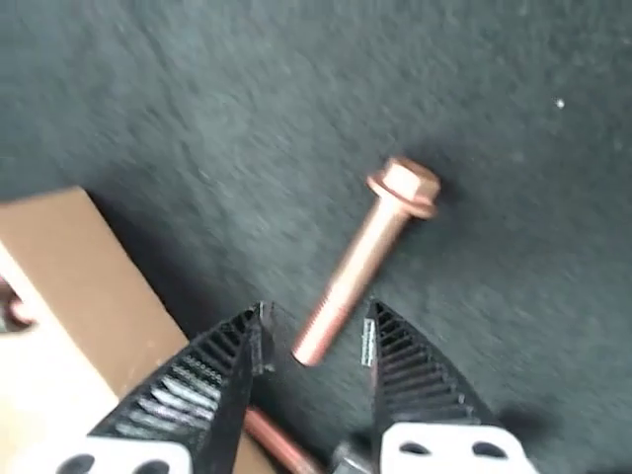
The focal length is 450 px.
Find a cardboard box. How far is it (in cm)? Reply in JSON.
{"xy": [104, 331], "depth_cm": 14.5}
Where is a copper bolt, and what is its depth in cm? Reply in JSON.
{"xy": [405, 187], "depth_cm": 12.3}
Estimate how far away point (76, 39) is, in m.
0.138
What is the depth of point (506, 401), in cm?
15.0
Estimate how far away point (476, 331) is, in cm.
14.3
